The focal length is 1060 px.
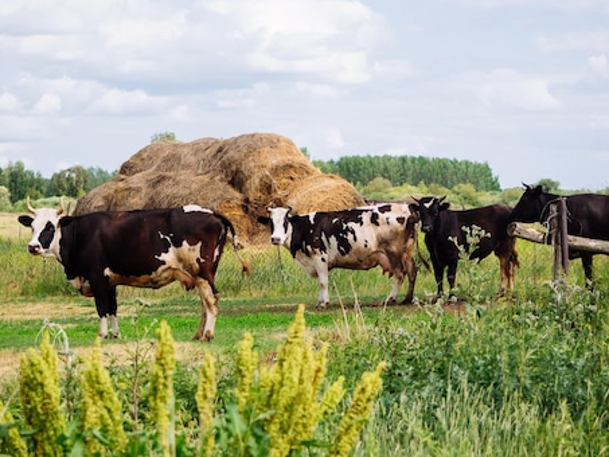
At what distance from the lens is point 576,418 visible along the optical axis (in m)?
7.42

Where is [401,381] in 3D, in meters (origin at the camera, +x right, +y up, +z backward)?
(0.72, -1.13, -7.87)

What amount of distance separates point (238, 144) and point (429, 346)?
23.5 metres

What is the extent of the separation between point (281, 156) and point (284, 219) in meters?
11.8

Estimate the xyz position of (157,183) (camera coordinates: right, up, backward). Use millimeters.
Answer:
(-4408, 1355, -31858)

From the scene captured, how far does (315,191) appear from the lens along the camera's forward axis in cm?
2890

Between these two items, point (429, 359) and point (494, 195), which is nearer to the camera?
point (429, 359)

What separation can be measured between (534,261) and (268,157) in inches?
473

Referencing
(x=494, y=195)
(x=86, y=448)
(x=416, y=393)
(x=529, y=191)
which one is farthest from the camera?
(x=494, y=195)

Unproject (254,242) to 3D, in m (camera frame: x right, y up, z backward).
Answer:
(-1.34, -0.38, -28.57)

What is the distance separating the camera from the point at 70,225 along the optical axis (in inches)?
598

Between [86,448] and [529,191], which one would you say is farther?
[529,191]

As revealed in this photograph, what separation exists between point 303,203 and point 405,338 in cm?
1989

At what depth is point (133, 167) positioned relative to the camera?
35.0 m

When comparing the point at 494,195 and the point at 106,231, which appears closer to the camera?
the point at 106,231

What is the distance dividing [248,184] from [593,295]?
19525 millimetres

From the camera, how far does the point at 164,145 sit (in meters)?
35.5

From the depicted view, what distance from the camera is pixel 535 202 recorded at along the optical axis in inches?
720

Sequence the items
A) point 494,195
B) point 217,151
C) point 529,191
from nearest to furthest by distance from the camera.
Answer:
point 529,191
point 217,151
point 494,195

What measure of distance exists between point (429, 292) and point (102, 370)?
623 inches

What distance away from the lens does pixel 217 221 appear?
14332 mm

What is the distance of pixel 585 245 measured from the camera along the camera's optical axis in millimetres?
12276

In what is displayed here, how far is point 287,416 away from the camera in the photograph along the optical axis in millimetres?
3792
